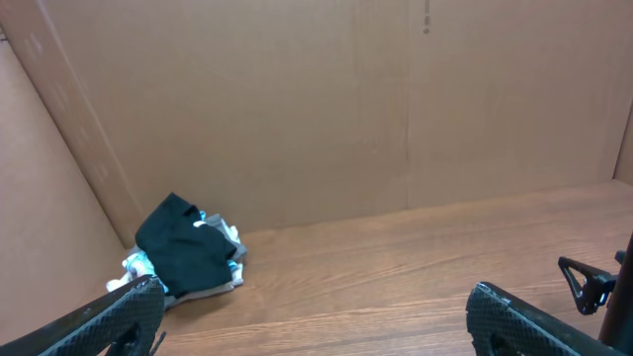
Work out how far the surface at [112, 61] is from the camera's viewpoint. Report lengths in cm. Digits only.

78

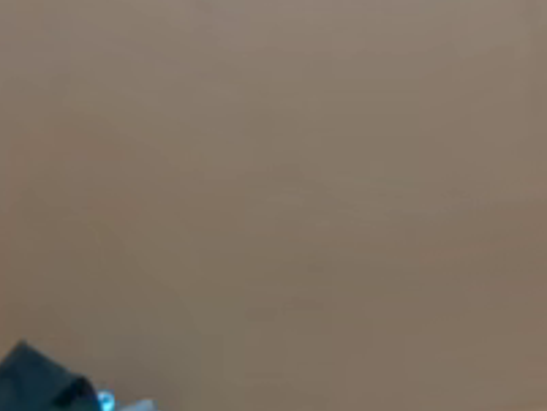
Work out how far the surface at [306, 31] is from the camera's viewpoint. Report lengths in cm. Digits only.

85

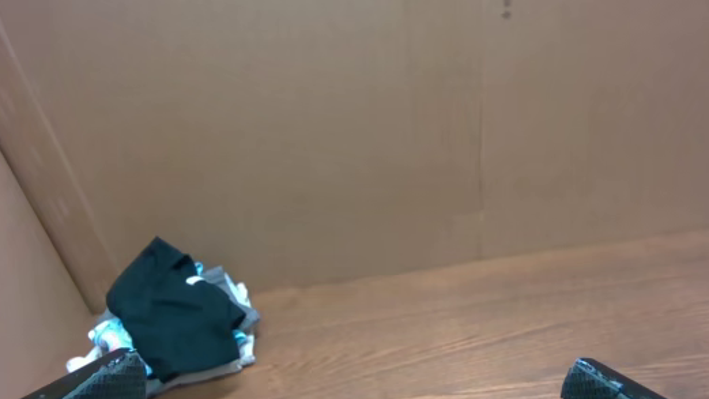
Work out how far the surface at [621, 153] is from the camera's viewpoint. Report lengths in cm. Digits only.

93

